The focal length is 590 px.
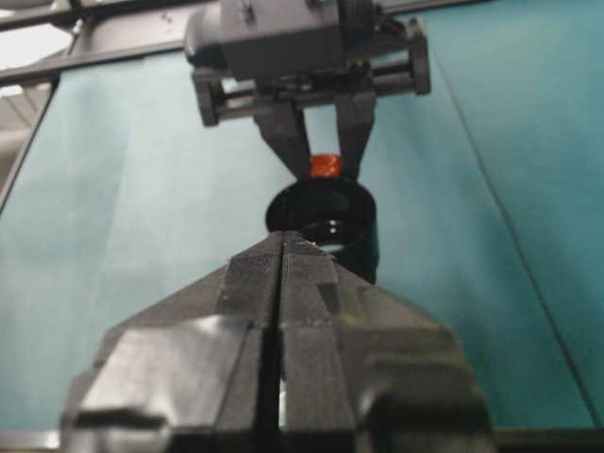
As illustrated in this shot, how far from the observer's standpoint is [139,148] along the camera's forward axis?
62.8 centimetres

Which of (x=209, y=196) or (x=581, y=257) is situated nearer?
(x=581, y=257)

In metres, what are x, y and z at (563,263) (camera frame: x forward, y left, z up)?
(0.441, -0.187, -0.007)

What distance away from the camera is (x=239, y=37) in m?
0.284

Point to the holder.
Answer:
(326,221)

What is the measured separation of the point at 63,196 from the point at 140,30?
0.374 meters

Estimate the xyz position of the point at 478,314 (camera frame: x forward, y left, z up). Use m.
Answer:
(0.419, -0.116, -0.043)

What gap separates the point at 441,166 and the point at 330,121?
13.7 centimetres

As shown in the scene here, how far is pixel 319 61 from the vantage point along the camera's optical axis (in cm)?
29.4

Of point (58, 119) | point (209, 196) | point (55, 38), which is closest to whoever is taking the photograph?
point (209, 196)

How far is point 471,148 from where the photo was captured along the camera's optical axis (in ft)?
1.805

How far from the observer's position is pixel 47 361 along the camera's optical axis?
0.441 meters

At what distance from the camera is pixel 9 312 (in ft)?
1.584

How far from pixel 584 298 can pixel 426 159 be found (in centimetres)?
20.0

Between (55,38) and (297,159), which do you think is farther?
(55,38)

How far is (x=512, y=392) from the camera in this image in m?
0.374

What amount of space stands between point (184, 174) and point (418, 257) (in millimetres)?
255

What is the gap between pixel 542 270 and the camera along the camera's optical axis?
439mm
